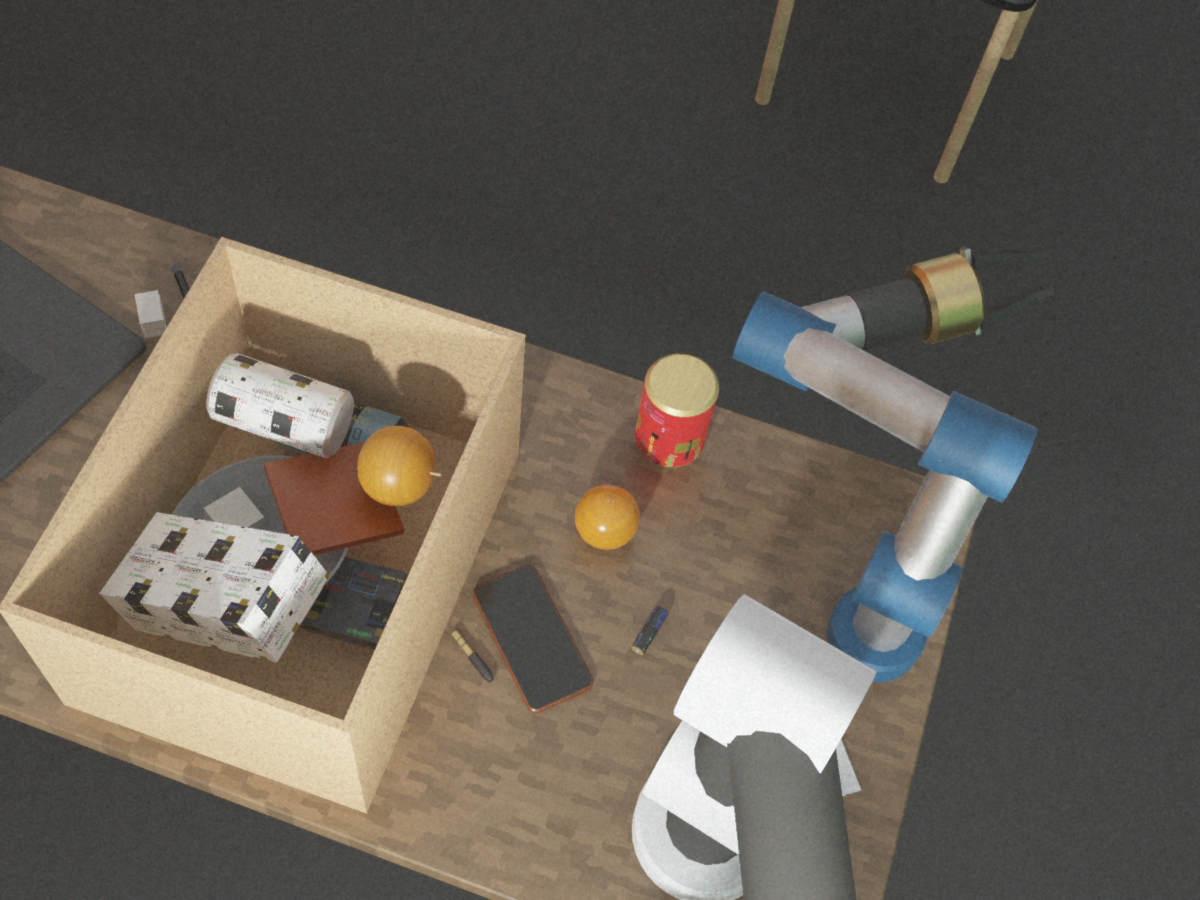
the phone at (532, 639) range from camera: 1.4 meters.
the box at (356, 603) range from camera: 1.4 meters.
the point at (309, 91) range from camera: 2.8 meters.
the can at (676, 409) range from camera: 1.4 meters.
the point at (515, 600) range from camera: 1.4 meters.
the point at (152, 466) range from camera: 1.3 meters.
